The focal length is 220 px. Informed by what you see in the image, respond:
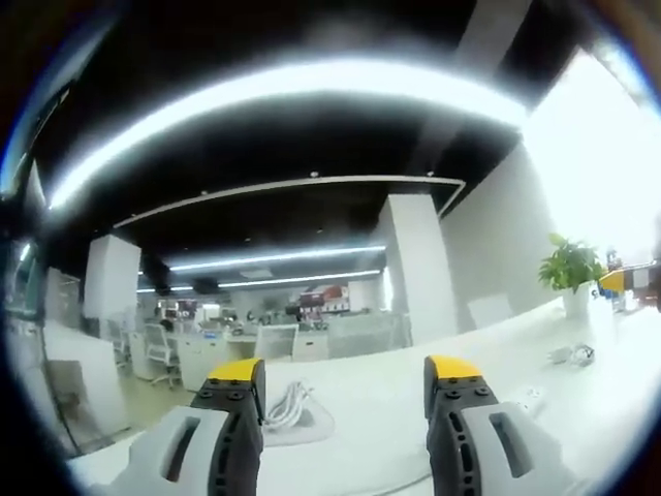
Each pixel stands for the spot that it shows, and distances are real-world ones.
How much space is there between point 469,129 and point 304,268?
4308mm

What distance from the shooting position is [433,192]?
3.193m

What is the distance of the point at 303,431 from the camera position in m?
0.287

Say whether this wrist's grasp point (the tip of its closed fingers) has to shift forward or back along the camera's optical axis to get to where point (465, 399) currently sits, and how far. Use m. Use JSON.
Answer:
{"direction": "back", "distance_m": 0.062}

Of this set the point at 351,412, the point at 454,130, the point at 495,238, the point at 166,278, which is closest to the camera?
the point at 351,412

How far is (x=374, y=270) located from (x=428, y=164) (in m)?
2.972

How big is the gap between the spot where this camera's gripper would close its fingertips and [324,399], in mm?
430

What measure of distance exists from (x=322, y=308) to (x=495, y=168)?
4.296 m

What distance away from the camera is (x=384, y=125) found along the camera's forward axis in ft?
6.422

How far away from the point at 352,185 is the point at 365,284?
2684 millimetres

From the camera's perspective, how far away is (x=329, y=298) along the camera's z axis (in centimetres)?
490.3

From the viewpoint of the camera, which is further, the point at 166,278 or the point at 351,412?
the point at 166,278

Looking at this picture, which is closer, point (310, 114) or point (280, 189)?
point (310, 114)

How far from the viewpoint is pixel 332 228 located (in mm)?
4040

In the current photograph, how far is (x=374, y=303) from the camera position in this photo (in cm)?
490.6

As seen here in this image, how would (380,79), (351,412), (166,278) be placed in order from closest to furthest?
1. (351,412)
2. (380,79)
3. (166,278)

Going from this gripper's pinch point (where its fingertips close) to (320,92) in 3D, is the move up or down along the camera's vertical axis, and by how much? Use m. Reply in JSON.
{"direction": "up", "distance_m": 1.564}

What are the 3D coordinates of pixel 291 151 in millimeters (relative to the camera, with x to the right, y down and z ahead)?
(-537, -1231, 2206)

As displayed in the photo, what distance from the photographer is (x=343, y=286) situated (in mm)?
4980

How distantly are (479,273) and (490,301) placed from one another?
2017mm

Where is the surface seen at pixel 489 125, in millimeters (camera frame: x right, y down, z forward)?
(1788, -1615, 1774)

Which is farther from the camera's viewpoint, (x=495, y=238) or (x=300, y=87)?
(x=495, y=238)

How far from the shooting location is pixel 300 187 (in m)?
2.836

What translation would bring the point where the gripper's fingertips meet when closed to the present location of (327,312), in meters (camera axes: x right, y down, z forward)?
(-0.256, 1.109, 4.679)

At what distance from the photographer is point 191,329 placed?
10.716ft

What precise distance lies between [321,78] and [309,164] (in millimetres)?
1207

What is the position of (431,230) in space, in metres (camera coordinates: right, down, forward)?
(1.326, -0.430, 2.952)
